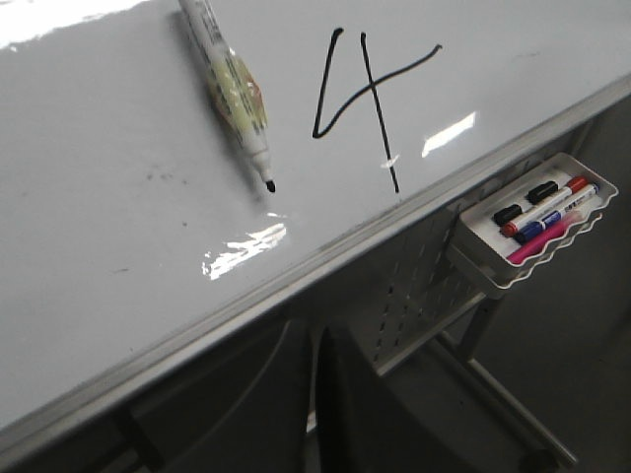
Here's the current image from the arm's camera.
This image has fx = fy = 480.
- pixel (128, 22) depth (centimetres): 28.2
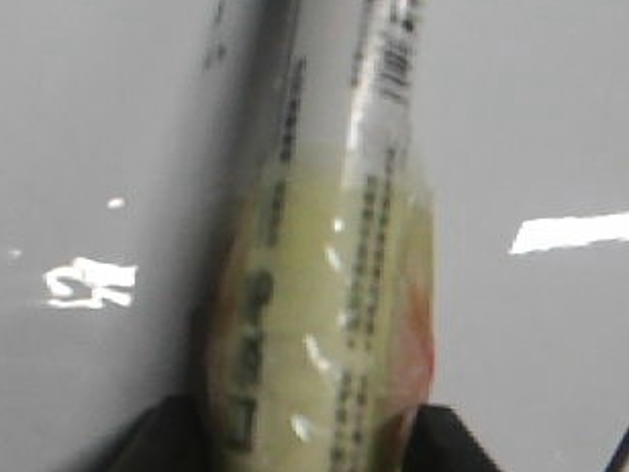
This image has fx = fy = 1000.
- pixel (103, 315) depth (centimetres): 12.5
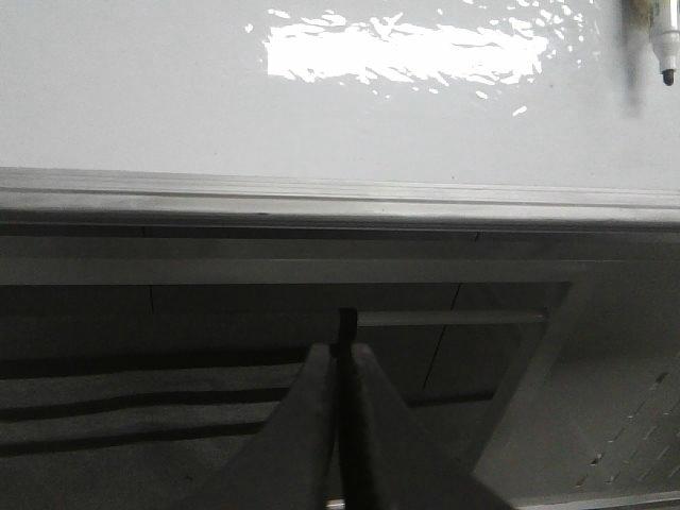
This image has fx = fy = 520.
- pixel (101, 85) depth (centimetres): 23.3
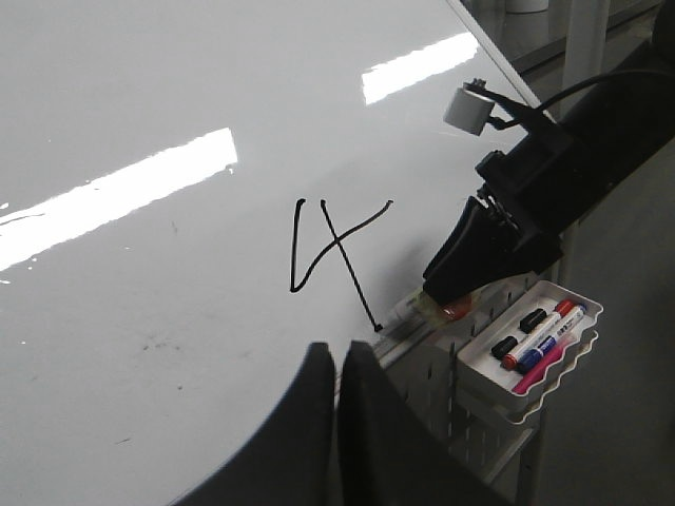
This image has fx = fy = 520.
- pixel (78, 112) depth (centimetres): 38.3
